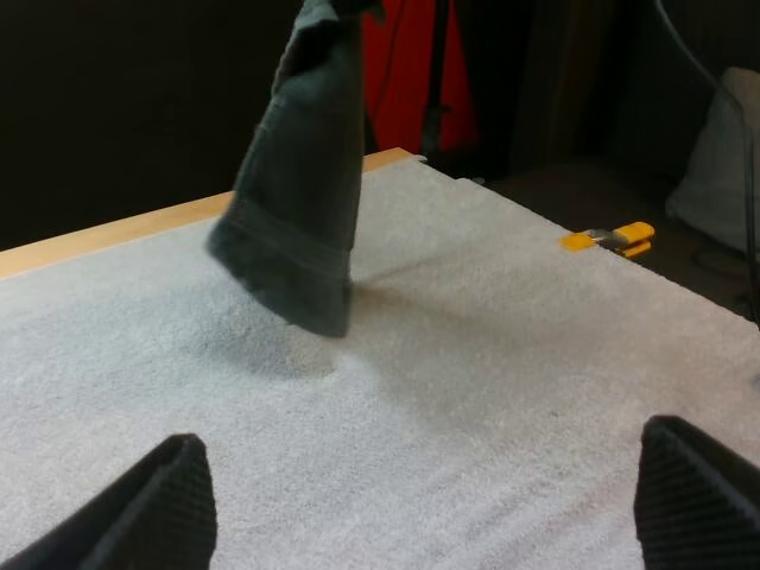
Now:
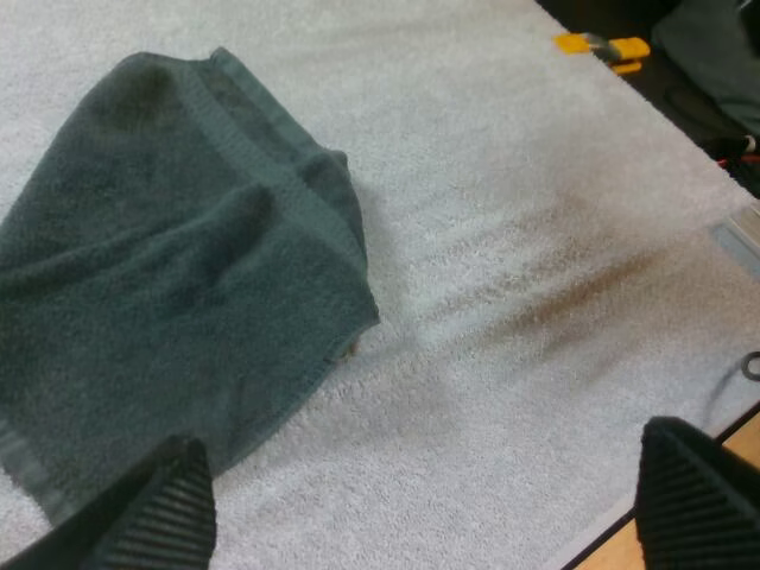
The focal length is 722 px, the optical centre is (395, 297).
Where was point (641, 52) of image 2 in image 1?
[647, 233]
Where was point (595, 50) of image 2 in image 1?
[600, 242]
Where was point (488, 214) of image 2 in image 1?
[529, 410]
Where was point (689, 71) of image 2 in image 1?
[710, 233]
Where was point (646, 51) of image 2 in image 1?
[651, 231]
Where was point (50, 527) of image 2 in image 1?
out of view
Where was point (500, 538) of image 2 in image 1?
out of view
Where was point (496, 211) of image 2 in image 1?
[536, 406]
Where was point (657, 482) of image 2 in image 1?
on the gripper
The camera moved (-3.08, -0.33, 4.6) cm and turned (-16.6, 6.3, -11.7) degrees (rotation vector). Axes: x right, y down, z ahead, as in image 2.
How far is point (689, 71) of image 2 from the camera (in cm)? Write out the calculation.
Same point in image 1: (710, 233)
Lens distortion: small
Corrected for the turn = (710, 233) rotated by (16.6, -6.3, 11.7) degrees = (662, 80)
Disparity in x = 662 - 689 = -27 px
Pixels from centre = 662 - 395 = 267 px
Depth = (focal length * move right - pixels from centre * move ahead) / disparity = (722 * (-3.08) - 267 * 4.6) / (-27) = (-2223.76 - 1228.2) / (-27) = -3451.96 / (-27) = 127.9 cm
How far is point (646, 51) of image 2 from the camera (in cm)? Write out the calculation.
Same point in image 1: (651, 231)
Lens distortion: small
Corrected for the turn = (651, 231) rotated by (16.6, -6.3, 11.7) degrees = (607, 64)
Disparity in x = 607 - 646 = -39 px
Pixels from centre = 607 - 395 = 212 px
Depth = (focal length * move right - pixels from centre * move ahead) / disparity = (722 * (-3.08) - 212 * 4.6) / (-39) = (-2223.76 - 975.2) / (-39) = -3198.96 / (-39) = 82.0 cm
